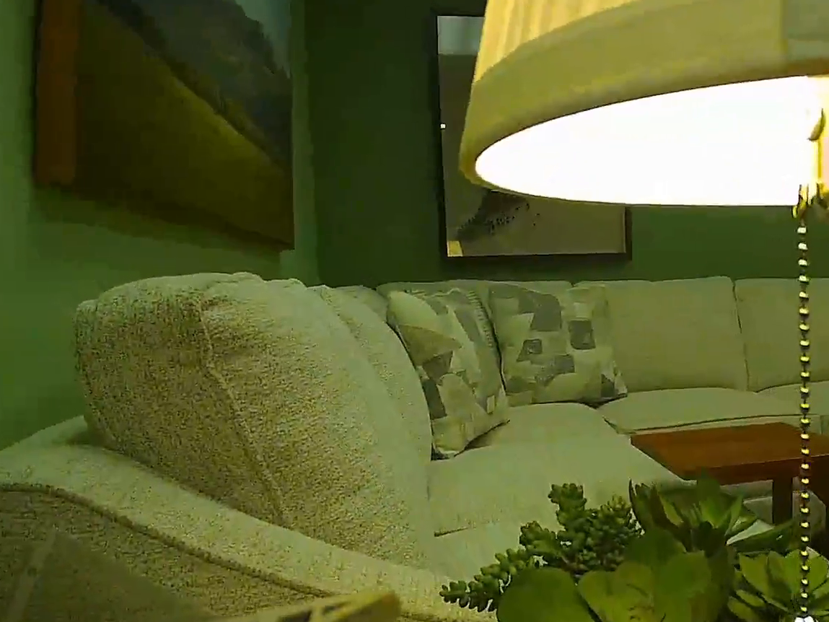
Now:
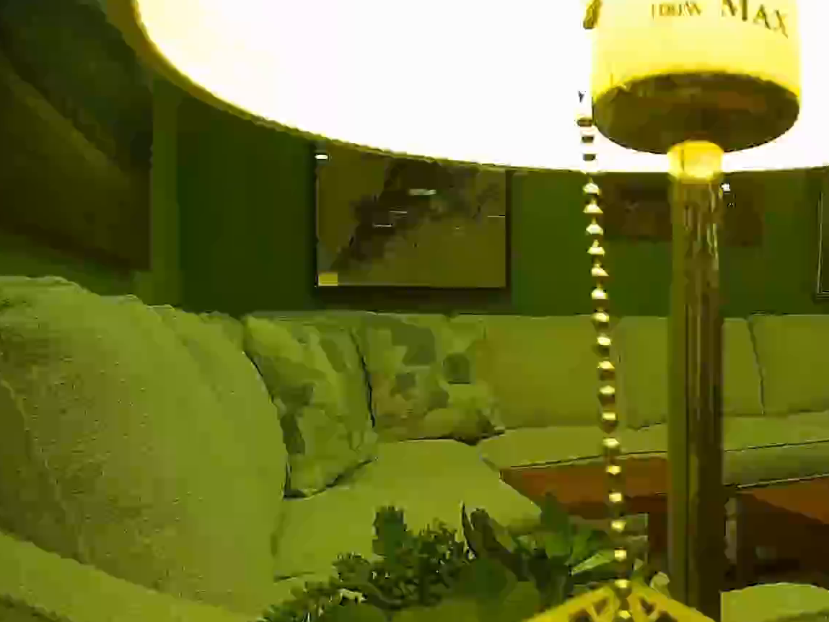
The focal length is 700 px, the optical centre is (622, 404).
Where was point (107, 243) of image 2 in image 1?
[259, 225]
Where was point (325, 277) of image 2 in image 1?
[453, 247]
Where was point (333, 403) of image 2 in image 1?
[469, 370]
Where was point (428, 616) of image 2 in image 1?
[609, 579]
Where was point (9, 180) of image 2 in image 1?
[172, 173]
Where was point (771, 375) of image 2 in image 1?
out of view
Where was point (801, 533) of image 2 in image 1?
out of view
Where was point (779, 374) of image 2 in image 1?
out of view
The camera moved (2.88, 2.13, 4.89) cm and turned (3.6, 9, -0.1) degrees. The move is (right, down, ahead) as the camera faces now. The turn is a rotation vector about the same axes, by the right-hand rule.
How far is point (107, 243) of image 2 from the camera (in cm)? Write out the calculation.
Match in image 1: (259, 225)
Lens distortion: too large to triangulate
Depth ≈ 139.1 cm
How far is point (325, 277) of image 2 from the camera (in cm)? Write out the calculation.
Match in image 1: (453, 247)
Lens distortion: small
With the camera's turn undone = (453, 247) rotated by (-3.6, -9, 0.1) degrees = (334, 285)
Shift in x = 334 - 325 = 9 px, too small to triangulate
Depth ≈ 257.6 cm
